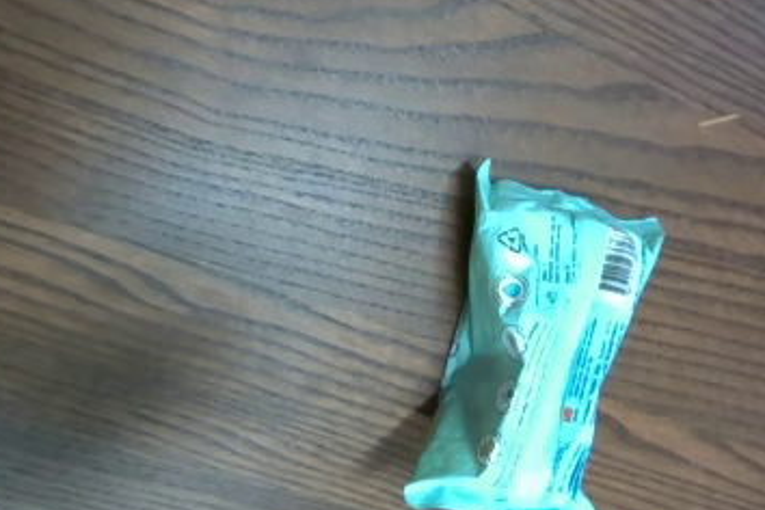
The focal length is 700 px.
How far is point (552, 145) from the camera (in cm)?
26.1
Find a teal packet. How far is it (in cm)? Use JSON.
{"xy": [565, 258], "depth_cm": 24.0}
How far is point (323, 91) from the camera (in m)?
0.238
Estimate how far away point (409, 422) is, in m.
0.273
